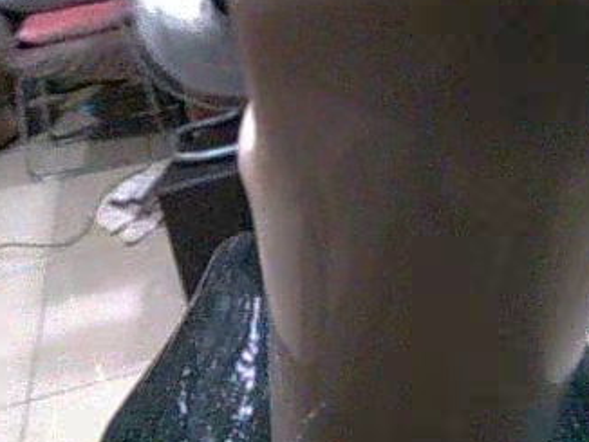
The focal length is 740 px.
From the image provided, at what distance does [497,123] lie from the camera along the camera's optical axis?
51mm

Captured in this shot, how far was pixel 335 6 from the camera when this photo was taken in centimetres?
5.1

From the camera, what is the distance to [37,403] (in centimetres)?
126.7

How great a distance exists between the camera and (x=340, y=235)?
0.059 meters

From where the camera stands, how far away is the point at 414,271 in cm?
5.8

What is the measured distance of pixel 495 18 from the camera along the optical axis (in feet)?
0.158

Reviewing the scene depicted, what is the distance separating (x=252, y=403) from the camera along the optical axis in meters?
0.062

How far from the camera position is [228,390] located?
0.063 meters

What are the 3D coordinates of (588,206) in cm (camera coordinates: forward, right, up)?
(5.7, 2.3, 0.1)

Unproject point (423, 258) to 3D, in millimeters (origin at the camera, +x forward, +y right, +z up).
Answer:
(57, 10, -3)

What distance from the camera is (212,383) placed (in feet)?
0.208

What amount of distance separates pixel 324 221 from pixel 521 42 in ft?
0.068

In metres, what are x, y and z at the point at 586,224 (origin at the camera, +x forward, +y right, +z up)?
(0.058, 0.023, 0.000)
